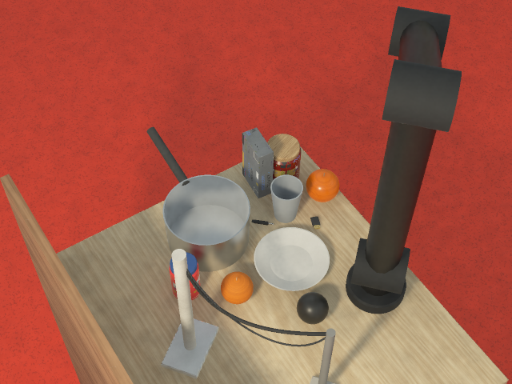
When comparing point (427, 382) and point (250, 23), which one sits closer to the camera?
point (427, 382)

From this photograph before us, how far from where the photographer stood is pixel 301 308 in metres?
1.771

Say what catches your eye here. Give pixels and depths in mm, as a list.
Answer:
- ball (312, 308): 1760 mm
- pot (205, 215): 1985 mm

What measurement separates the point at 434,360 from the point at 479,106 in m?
1.923

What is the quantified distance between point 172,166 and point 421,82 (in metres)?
0.782

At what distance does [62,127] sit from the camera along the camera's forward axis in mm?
3358

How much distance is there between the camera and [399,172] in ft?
4.800

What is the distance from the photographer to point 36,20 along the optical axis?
376.0 centimetres

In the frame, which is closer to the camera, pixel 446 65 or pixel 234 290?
pixel 234 290

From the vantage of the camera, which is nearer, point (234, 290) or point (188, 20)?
point (234, 290)

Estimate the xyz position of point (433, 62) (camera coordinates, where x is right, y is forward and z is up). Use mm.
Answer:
(308, 1413, 224)

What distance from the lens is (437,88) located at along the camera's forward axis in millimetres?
1303

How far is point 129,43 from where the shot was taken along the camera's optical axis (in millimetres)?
3669

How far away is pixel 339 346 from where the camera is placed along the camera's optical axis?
5.835 ft

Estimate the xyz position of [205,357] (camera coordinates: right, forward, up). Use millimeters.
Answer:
(-109, 1746, -355)

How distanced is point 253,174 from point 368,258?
39.9cm

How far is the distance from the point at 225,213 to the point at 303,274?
254mm

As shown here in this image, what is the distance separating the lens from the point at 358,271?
174.8 centimetres
